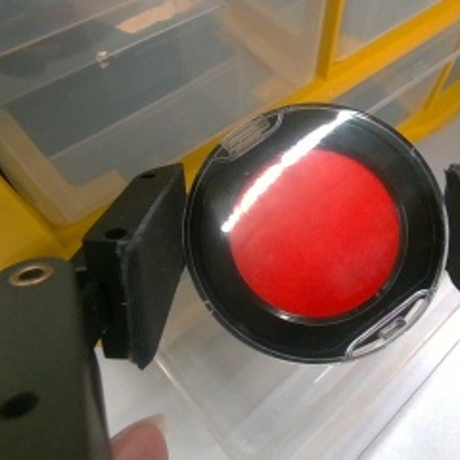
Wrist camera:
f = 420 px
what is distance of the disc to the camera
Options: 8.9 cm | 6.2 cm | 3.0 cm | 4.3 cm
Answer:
8.9 cm
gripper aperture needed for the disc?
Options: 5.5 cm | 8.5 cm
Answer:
5.5 cm
